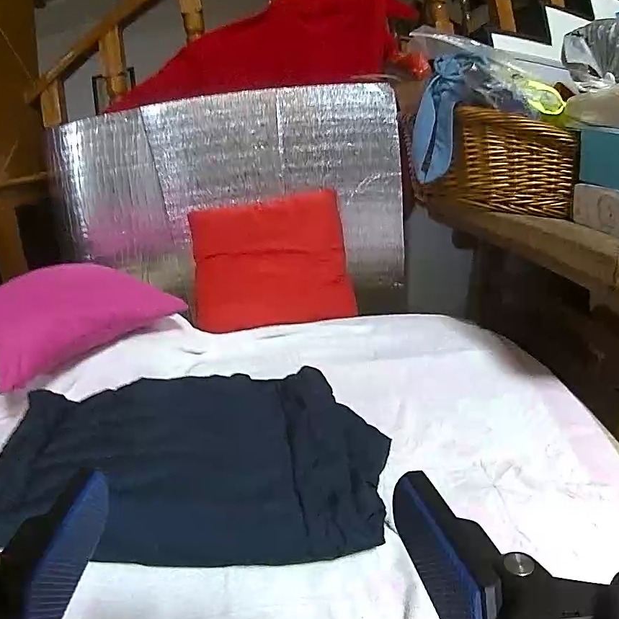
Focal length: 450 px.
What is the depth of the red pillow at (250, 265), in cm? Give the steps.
Actual size ≈ 38.6 cm
Edges: (195, 273), (344, 252)
Apparent size = sqrt((344 - 195)^2 + (273 - 252)^2) = 150 px
Depth = focal length * actual size / apparent size = 450 * 38.6 / 150 = 115.8 cm
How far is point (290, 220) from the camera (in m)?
1.117
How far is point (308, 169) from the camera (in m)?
1.120
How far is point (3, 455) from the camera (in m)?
0.520
